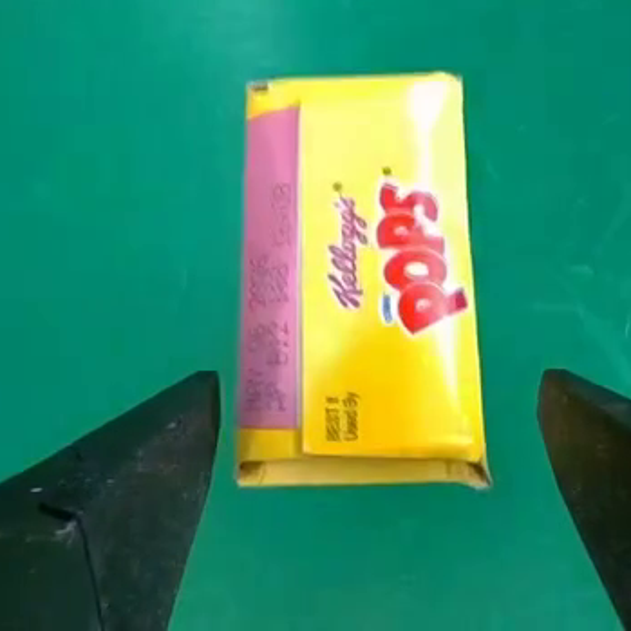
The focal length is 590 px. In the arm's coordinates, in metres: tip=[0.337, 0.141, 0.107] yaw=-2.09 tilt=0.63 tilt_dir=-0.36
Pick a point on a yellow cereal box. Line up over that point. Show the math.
Yellow cereal box: pixel (360, 387)
Where the gripper would land: (393, 402)
Offset right in the image ≈ -0.005 m
Offset up in the image ≈ 0.001 m
Image right, in the arm's axes = (cos(yaw), sin(yaw)) = (cos(-2.09), sin(-2.09)) = (-0.496, -0.868)
Image up, in the arm's axes = (-sin(yaw), cos(yaw)) = (0.868, -0.496)
Move = offset right · image right + offset up · image up = -0.005 · (-0.496, -0.868) + 0.001 · (0.868, -0.496) = (0.003, 0.004) m
Goal = tip + move = (0.337, 0.141) + (0.003, 0.004) = (0.340, 0.145) m
Distance to move = √(0.003² + 0.004²) = 0.005 m
Lined up before moving (within 0.02 m)? 0.005 < 0.02, so yes
